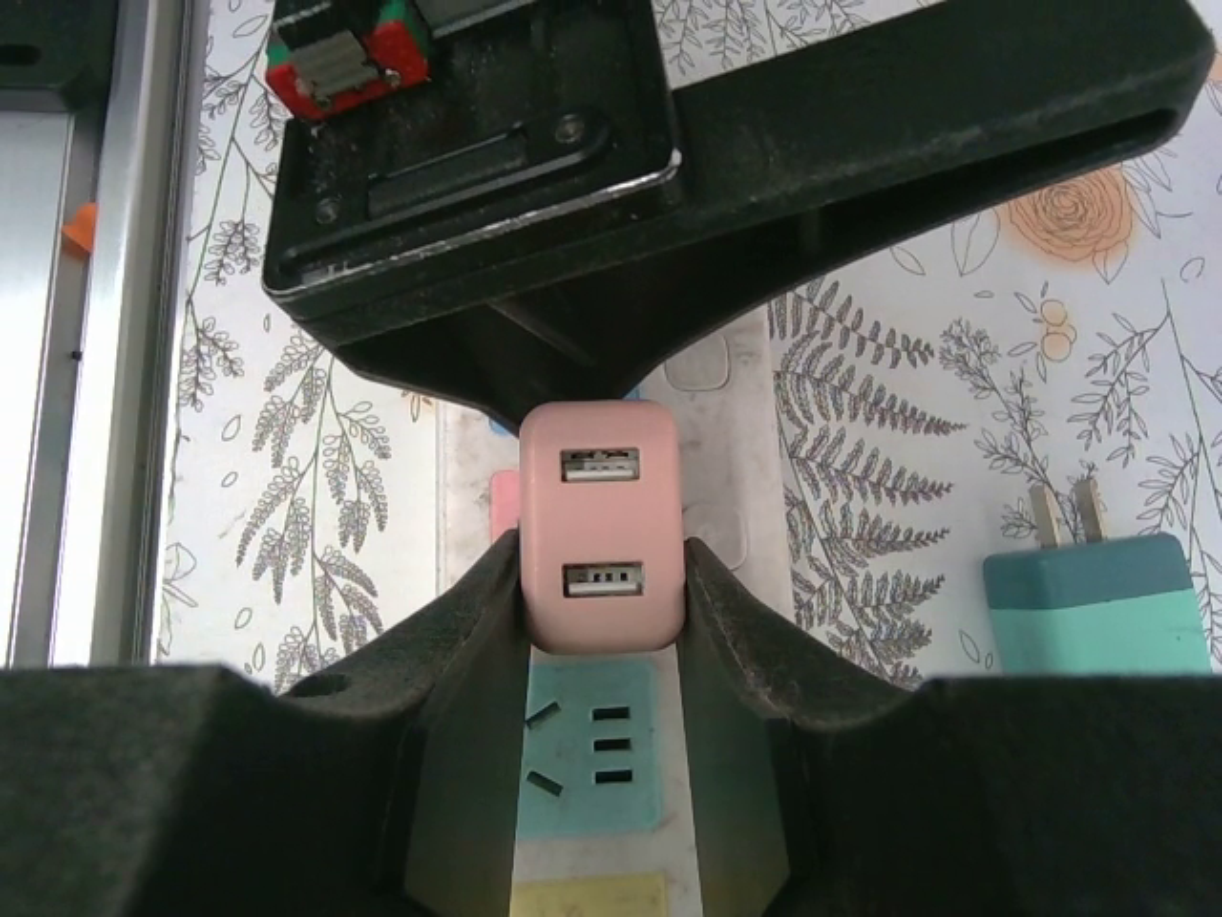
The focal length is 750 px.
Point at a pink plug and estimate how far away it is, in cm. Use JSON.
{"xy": [600, 459], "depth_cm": 12.2}
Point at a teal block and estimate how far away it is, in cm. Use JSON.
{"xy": [592, 782], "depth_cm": 15.3}
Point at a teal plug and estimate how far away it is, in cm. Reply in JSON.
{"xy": [1100, 606], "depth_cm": 17.5}
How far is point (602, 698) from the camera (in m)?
0.156
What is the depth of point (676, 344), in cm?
12.3
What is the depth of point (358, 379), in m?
0.197
